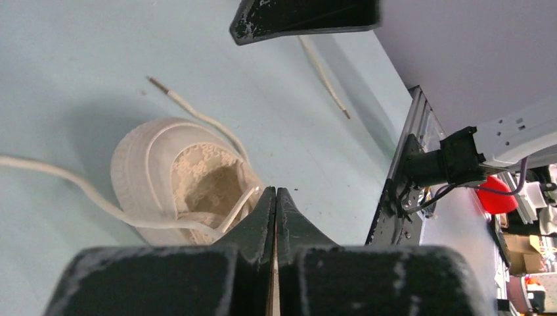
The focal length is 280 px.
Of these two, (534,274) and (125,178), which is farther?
(534,274)

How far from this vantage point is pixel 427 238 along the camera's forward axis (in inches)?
21.04

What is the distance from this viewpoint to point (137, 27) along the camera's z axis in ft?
0.847

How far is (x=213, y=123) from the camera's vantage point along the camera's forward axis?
0.928 ft

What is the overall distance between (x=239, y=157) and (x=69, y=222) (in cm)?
12.6

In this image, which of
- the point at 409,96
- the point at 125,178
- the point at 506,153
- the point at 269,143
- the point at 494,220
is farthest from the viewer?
the point at 494,220

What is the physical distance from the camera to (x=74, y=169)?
196mm

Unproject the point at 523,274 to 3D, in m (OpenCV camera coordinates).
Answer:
(2.610, 1.239, 3.009)

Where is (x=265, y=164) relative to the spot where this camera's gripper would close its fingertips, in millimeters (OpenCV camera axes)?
(-15, -11, 167)

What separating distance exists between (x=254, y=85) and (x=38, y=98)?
20.5 centimetres

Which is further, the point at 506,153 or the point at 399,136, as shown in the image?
the point at 399,136

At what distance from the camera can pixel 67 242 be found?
0.602 feet

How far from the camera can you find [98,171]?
206mm

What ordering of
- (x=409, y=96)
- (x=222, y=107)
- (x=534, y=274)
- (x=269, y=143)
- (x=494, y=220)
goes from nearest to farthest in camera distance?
(x=222, y=107), (x=269, y=143), (x=409, y=96), (x=494, y=220), (x=534, y=274)

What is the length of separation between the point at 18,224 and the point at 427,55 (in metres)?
0.793

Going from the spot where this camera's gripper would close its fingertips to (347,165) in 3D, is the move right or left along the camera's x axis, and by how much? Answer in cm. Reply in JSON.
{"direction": "right", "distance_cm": 10.3}

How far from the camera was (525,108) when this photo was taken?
37.5cm

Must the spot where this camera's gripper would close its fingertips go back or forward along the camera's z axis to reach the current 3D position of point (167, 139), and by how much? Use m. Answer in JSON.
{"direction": "forward", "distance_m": 0.047}

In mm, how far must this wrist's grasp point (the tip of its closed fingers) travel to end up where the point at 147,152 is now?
96

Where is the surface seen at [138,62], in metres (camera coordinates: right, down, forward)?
(-0.126, -0.086, 0.250)

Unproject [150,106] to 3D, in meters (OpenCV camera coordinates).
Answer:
(-0.113, -0.045, 0.246)

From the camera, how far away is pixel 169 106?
0.258m

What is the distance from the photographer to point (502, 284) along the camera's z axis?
77.7cm

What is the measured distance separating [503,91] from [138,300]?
2.807 feet

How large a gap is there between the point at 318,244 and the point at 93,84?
0.227 meters

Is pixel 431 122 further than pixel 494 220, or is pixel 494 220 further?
pixel 494 220

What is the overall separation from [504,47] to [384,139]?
14.52 inches
